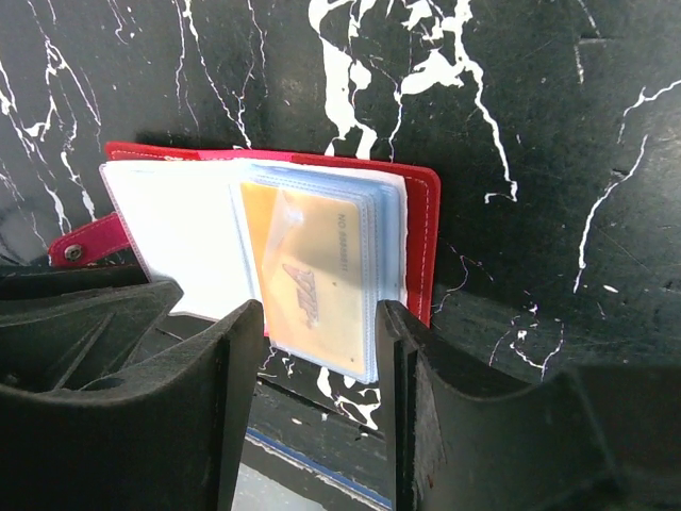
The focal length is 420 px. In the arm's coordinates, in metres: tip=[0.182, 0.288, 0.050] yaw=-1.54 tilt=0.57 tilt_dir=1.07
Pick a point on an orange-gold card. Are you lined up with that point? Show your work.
Orange-gold card: pixel (305, 234)
Where the gripper would land: (344, 276)
Error right in the image ≈ -0.017 m
Error up in the image ≈ 0.014 m
Image right, in the arm's axes = (cos(yaw), sin(yaw)) = (cos(-1.54), sin(-1.54)) = (0.031, -1.000)
Image up, in the arm's axes = (-sin(yaw), cos(yaw)) = (1.000, 0.031)
Move = error right × image right + error up × image up = -0.017 × (0.031, -1.000) + 0.014 × (1.000, 0.031) = (0.013, 0.017) m
Target = tip + move = (0.182, 0.288) + (0.013, 0.017) = (0.195, 0.305) m
Length of the move = √(0.013² + 0.017²) = 0.021 m
Lined up (within 0.02 m)? 0.021 ≥ 0.02, so no
